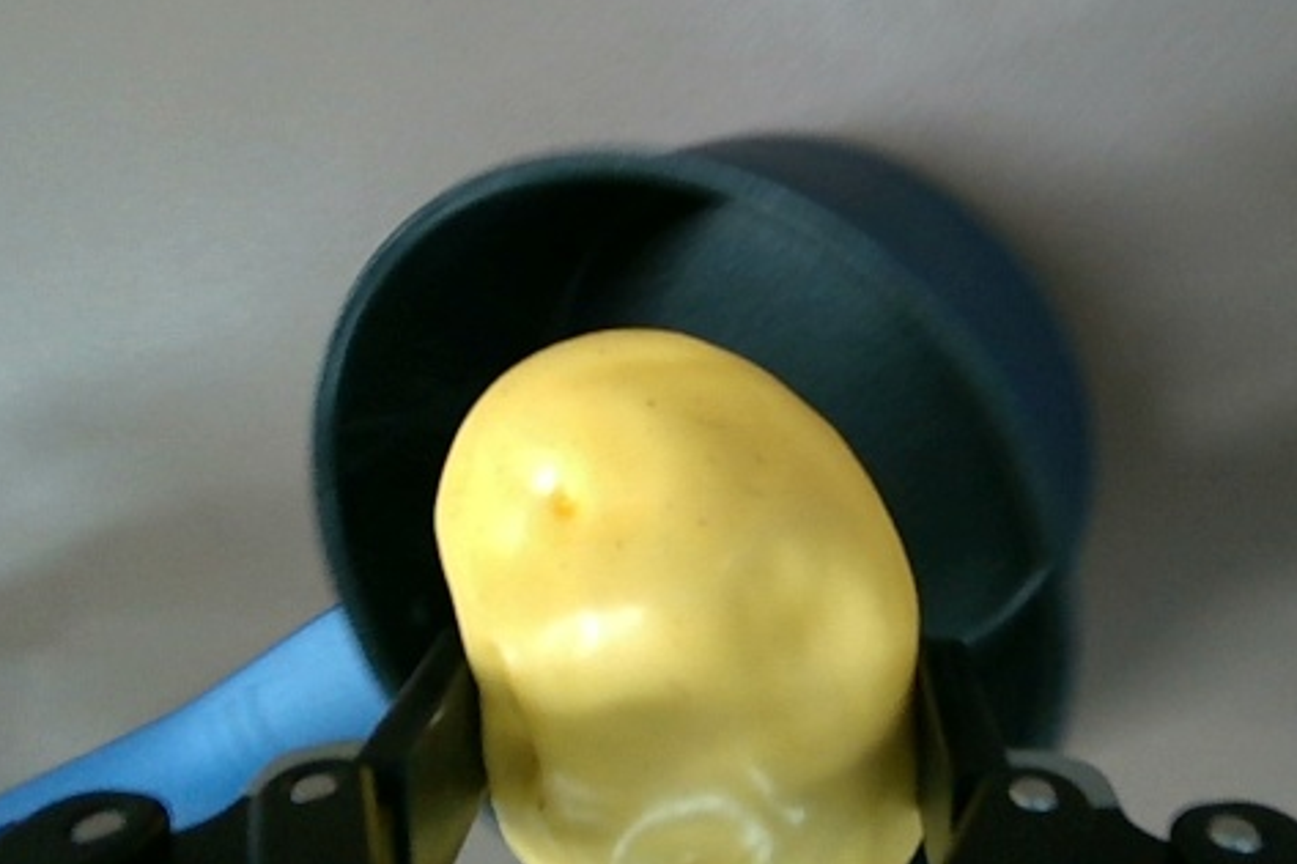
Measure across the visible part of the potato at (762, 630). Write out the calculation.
Real size: about 5.8 cm
Edge pixels: (478, 688), (916, 600)
Size in pixels = sqrt((916 - 478)^2 + (688 - 600)^2) = 447 px
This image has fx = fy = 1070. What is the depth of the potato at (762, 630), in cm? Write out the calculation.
Depth = focal length * real size / size in pixels = 1070 * 5.8 / 447 = 13.9 cm
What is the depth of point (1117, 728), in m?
0.28
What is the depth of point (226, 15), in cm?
34.2
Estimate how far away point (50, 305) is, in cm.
41.2
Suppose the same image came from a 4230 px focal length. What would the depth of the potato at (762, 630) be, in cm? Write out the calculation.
Depth = focal length * real size / size in pixels = 4230 * 5.8 / 447 = 54.9 cm
